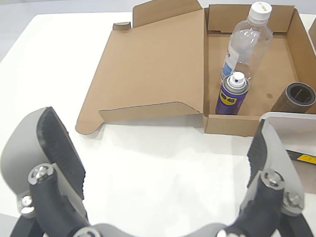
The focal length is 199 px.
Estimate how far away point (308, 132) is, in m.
0.318
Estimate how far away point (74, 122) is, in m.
0.433
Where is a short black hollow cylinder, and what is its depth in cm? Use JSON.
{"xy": [295, 98], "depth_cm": 35.1}
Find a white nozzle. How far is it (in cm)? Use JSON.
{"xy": [238, 79], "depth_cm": 31.0}
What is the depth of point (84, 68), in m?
0.516
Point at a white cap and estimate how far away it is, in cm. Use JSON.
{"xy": [260, 12], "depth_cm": 27.9}
